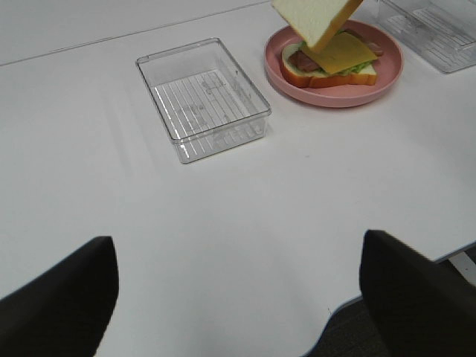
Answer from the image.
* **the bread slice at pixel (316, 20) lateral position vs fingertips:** Right by 111 millimeters
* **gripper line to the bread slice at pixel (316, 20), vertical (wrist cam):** Up by 74 millimeters
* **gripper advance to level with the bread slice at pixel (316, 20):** 418 millimeters
